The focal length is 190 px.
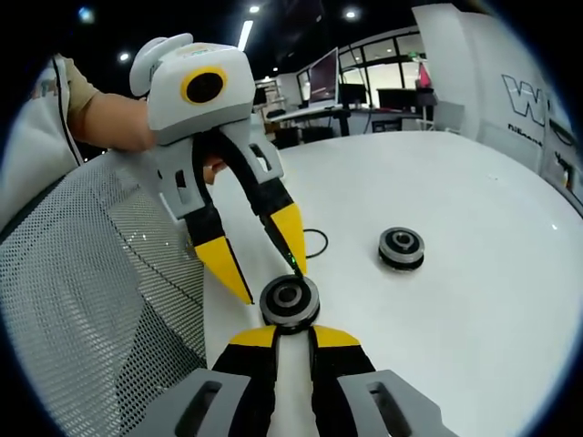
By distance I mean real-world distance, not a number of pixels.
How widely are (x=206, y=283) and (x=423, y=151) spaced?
554 mm

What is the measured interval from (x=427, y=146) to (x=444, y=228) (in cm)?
44.7

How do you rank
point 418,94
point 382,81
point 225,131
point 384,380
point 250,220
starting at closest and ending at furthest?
point 384,380 < point 225,131 < point 250,220 < point 418,94 < point 382,81

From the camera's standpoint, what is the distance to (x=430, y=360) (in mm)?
80

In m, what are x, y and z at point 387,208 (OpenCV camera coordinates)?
(0.118, -0.029, 0.222)

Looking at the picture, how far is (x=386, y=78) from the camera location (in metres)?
2.328

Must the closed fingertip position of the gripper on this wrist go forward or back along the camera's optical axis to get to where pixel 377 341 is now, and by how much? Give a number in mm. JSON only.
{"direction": "back", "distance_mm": 21}

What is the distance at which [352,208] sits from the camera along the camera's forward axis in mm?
233

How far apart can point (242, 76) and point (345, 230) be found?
0.565ft

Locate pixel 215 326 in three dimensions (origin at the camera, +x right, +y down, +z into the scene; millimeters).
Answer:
(-63, 77, 133)

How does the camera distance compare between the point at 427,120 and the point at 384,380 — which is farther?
the point at 427,120

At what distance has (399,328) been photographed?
0.352ft

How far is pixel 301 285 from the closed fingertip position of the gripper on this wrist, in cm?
2.5

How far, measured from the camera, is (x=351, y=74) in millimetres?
2960

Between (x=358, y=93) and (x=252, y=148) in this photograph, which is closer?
(x=252, y=148)

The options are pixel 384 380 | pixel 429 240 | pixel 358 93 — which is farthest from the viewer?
pixel 358 93

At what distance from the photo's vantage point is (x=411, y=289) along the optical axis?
12.9cm

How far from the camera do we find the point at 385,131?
1.730 m

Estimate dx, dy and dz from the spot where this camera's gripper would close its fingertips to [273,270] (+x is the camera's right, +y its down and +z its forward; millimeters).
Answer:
(-22, -25, 49)

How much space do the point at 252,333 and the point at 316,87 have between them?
0.914 metres

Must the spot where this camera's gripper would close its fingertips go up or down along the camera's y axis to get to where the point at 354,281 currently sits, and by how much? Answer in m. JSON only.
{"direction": "up", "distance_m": 0.021}

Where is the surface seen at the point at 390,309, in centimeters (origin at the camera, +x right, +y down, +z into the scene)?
(7.1, 5.7, 12.1)

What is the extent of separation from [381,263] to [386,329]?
0.206ft

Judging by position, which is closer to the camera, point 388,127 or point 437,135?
point 437,135

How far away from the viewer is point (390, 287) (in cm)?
13.6

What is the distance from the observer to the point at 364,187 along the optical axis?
0.898 feet

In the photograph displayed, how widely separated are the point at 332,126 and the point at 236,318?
2.338 metres
